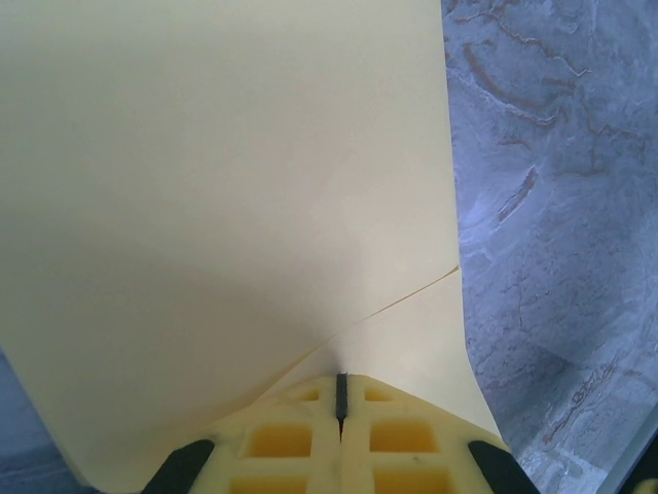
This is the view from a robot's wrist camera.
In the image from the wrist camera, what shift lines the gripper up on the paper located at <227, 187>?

0.8 inches to the left, 2.0 inches up

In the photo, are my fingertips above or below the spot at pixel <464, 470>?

above

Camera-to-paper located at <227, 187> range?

2.8 inches

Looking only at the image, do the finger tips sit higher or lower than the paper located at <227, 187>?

lower

